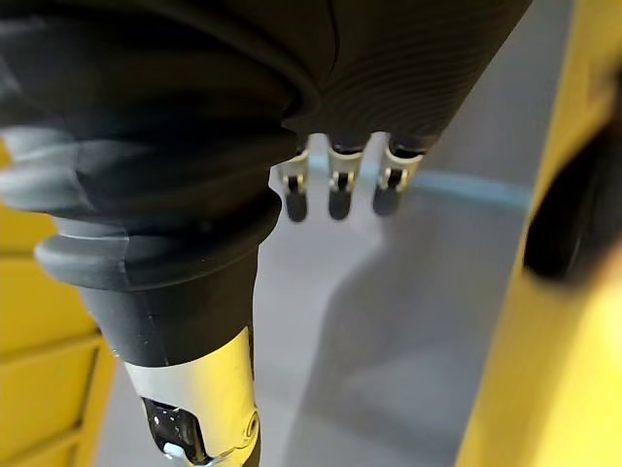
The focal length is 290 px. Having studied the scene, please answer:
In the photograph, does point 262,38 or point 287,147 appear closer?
point 262,38

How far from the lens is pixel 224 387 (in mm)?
85

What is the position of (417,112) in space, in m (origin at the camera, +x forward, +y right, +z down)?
(0.084, 0.032, -0.037)

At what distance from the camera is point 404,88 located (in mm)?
72

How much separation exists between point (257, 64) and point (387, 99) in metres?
0.04

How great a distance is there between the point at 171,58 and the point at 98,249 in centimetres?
3.5

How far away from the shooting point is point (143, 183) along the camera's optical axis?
4.9 cm

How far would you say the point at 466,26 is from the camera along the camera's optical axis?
63mm

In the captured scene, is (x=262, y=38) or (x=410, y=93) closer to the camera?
(x=262, y=38)

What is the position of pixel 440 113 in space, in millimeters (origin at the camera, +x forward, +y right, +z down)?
(90, 42, -40)

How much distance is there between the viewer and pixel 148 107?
0.05m

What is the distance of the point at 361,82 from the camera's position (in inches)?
2.65

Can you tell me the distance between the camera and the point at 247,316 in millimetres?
86

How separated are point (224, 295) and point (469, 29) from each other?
82mm

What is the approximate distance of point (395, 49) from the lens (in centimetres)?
6.0

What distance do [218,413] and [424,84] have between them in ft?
0.34

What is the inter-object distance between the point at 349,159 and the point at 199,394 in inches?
6.17

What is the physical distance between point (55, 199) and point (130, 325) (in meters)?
0.03

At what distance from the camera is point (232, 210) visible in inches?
2.57

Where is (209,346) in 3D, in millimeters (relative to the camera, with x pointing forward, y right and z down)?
(78, -25, 27)
